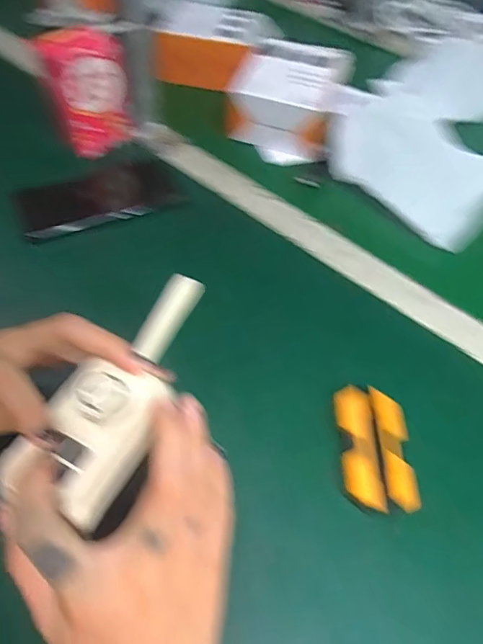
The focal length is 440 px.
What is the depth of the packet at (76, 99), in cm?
45.5
